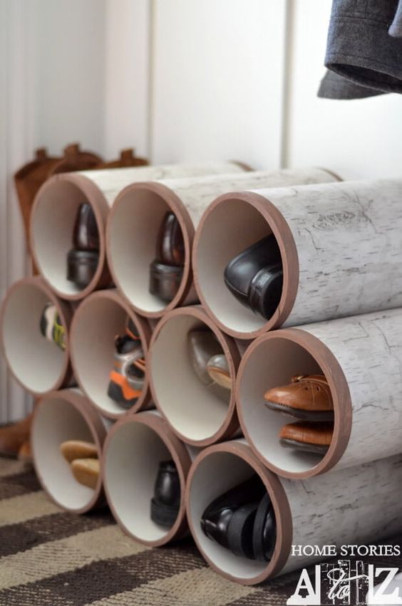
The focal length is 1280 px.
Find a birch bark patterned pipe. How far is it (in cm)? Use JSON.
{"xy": [187, 211], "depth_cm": 182.6}
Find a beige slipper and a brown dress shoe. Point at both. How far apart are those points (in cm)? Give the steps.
Beige slipper: at (78, 450), depth ≈ 204.6 cm
Brown dress shoe: at (303, 398), depth ≈ 167.2 cm
Gap across the image ≈ 34.8 cm
Depth gap = 204.6 − 167.2 = 37.4 cm
Total distance = √(gap across the image² + depth gap²) = √(34.8² + 37.4²) = 51.1 cm
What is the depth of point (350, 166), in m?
2.030
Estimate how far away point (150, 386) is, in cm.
188.3
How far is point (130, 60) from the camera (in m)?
2.388
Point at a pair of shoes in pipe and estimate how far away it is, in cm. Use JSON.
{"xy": [242, 520], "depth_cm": 176.6}
